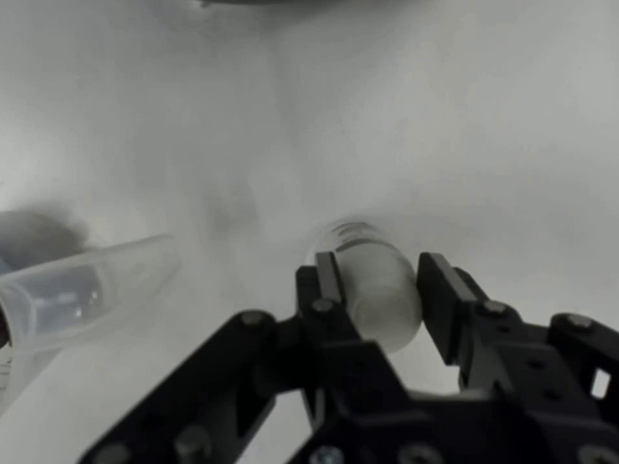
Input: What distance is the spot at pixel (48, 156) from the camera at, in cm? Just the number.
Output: 22.1
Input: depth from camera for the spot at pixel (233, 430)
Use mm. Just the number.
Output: 103
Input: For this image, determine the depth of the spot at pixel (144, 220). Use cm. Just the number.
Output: 22.5
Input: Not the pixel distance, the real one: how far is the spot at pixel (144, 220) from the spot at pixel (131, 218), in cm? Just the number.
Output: 0.6
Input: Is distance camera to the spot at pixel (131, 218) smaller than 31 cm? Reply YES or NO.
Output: YES
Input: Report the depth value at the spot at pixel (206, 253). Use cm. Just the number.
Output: 22.7
